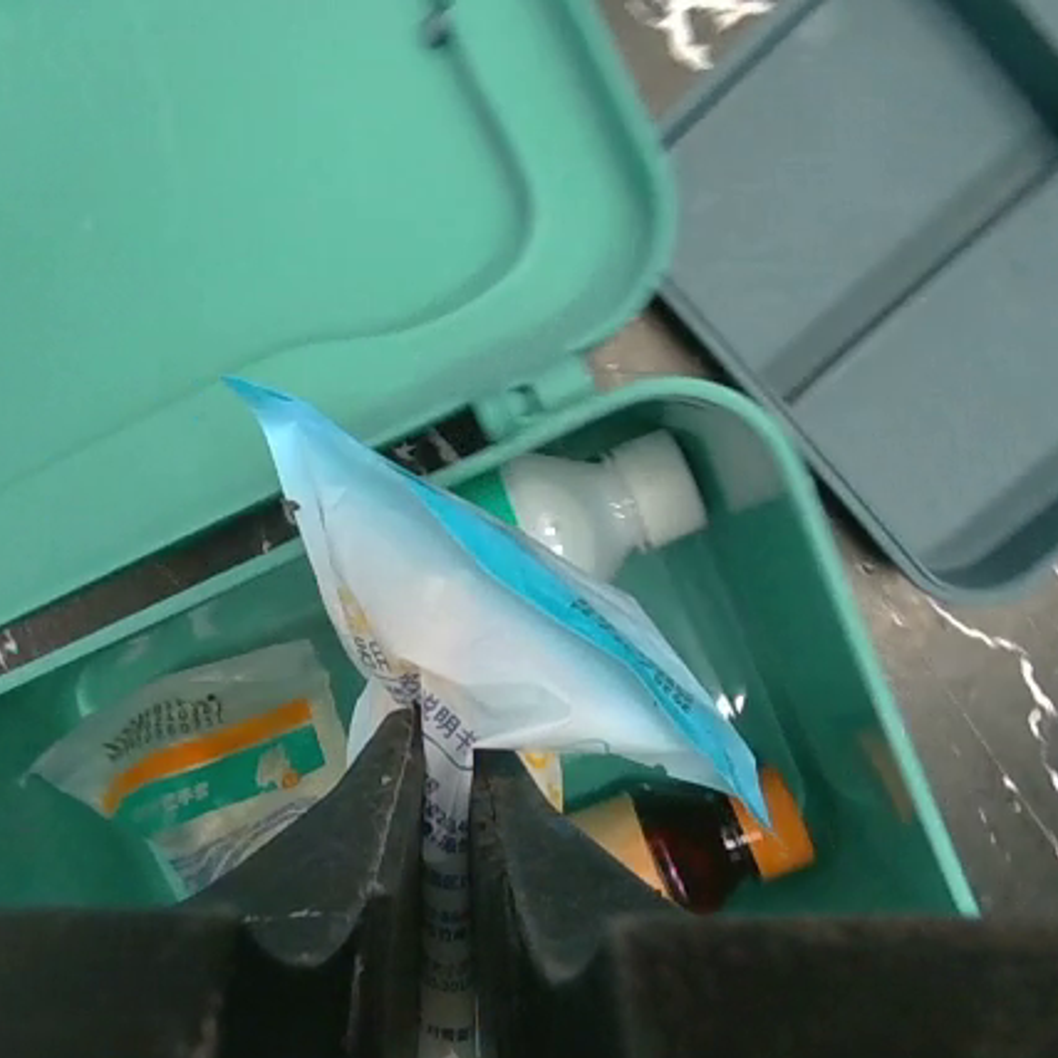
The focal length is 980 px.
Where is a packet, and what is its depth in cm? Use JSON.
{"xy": [224, 749], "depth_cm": 27.4}
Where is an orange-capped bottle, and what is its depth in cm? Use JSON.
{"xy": [677, 831], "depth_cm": 25.2}
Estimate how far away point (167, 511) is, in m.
0.20
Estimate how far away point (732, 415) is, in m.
0.17
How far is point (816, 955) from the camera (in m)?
0.03
